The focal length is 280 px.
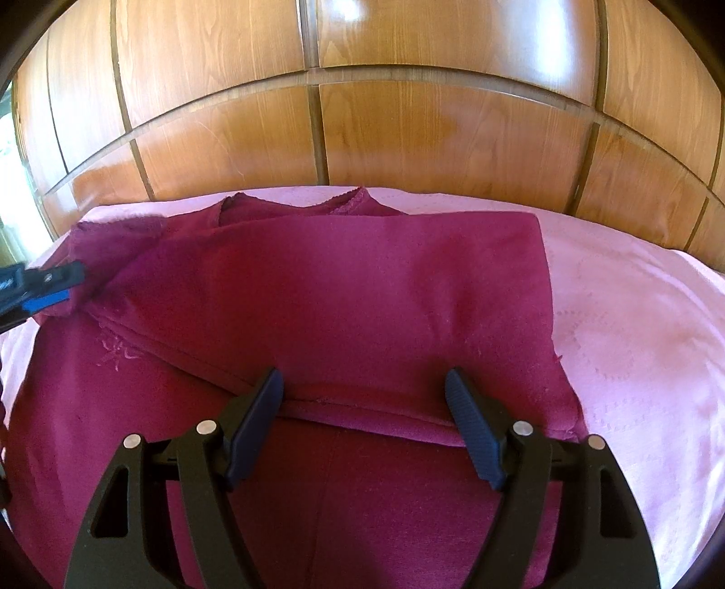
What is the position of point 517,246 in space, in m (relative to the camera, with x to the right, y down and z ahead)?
(0.095, -0.034, 0.150)

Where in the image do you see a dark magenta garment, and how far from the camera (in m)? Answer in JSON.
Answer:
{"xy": [344, 281], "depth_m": 0.143}

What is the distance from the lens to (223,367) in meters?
0.120

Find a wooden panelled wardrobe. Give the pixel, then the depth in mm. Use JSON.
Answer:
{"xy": [362, 127], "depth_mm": 307}

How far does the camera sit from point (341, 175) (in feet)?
1.177

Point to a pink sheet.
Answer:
(634,326)

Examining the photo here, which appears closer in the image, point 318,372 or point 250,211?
point 318,372

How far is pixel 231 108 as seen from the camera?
11.70 inches

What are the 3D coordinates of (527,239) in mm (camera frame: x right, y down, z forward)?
(106, -40, 153)

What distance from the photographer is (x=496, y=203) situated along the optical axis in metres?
0.299

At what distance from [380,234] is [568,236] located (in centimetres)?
23.5

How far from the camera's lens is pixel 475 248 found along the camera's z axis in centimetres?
15.2

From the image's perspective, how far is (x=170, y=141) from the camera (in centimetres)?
33.2

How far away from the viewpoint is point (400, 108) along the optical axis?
282 millimetres

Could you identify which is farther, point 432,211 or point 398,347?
point 432,211

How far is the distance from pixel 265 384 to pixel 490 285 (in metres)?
0.117

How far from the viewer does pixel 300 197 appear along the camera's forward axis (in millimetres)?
311

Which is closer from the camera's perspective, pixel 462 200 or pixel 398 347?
pixel 398 347

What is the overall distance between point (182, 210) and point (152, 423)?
338mm

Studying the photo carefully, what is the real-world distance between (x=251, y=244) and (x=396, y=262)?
0.090m
